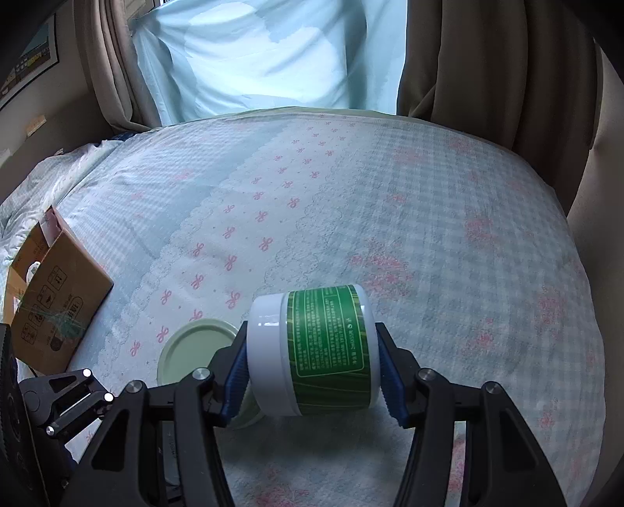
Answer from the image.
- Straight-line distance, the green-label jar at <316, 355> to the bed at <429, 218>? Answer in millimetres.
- 190 mm.
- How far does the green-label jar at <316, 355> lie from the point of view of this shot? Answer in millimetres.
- 88 mm.
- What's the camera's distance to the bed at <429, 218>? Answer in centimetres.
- 21.5 cm.
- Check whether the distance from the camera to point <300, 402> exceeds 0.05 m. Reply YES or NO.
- YES.
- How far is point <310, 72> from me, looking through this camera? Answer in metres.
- 0.610 m.
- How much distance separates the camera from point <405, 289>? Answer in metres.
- 0.172 m.
